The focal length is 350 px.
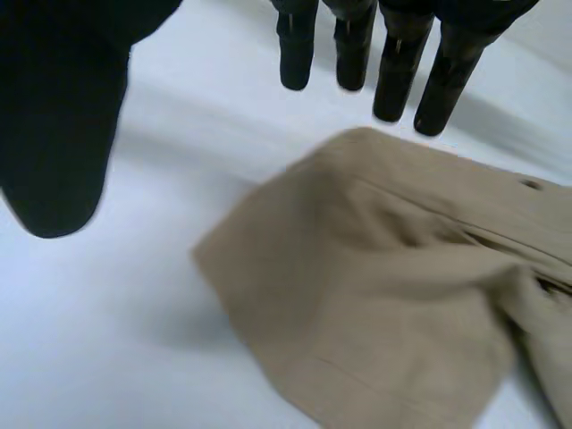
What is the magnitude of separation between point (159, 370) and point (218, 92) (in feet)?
0.87

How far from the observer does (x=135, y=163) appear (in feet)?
1.00

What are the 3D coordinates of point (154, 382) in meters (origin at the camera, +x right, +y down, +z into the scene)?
(-0.085, 0.113, 0.232)

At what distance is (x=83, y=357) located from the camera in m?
0.23

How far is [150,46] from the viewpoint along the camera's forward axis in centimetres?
37.0

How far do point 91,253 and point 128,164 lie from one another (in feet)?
0.28

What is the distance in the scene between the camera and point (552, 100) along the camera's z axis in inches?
25.57

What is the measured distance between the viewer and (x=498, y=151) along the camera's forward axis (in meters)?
0.48

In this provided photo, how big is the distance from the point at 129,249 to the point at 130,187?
0.184ft

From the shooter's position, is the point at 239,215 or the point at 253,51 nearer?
the point at 239,215

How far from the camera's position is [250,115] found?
364 millimetres

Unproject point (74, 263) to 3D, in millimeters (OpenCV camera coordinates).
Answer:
(-151, 38, 254)

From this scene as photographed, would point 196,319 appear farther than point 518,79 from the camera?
No

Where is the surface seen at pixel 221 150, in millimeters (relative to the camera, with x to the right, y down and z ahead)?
(-58, -58, 334)

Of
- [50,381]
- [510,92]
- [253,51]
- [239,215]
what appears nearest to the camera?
[50,381]

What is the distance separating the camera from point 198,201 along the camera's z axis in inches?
11.92

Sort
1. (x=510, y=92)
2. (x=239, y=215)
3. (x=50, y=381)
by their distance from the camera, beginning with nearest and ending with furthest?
1. (x=50, y=381)
2. (x=239, y=215)
3. (x=510, y=92)

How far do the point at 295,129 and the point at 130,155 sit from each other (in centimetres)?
16.3

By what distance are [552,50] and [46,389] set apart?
38.21 inches

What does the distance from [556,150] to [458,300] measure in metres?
0.41

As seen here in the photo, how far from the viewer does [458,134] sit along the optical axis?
464 mm

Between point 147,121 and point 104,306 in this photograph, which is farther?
point 147,121

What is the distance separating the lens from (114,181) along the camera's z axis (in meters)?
0.29
